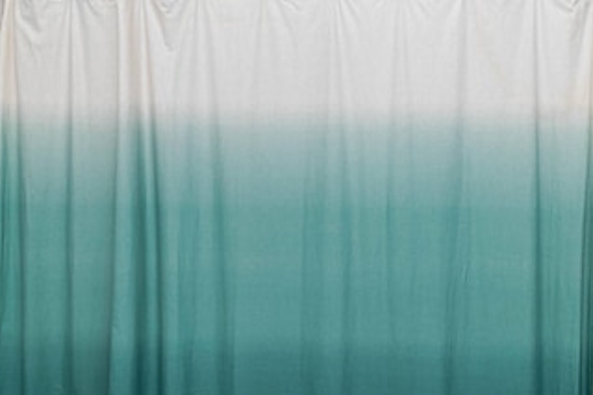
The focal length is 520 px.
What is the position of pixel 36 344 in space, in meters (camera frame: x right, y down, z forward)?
(-0.62, 0.36, 1.36)

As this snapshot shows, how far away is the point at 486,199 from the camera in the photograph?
117cm

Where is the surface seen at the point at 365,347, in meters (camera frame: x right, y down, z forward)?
(0.17, 0.36, 1.25)

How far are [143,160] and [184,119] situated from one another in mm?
138

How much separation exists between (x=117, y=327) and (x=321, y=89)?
0.74 m

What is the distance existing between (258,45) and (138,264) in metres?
0.60

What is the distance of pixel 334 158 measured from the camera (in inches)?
48.7

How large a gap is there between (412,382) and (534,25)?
890mm

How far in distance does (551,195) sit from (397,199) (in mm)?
357

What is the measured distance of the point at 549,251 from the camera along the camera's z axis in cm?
115

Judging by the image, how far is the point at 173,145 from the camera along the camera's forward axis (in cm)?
129

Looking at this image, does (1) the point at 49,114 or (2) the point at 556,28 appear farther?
(1) the point at 49,114

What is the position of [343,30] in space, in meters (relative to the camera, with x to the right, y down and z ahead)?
(0.12, -0.40, 1.22)

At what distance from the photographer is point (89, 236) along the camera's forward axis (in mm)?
1336

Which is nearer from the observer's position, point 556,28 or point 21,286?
point 556,28

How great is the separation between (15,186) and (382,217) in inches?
35.1

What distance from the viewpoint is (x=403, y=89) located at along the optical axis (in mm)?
1198

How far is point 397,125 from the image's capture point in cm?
121

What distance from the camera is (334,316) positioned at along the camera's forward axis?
4.12 feet

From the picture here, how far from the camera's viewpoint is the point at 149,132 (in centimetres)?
129
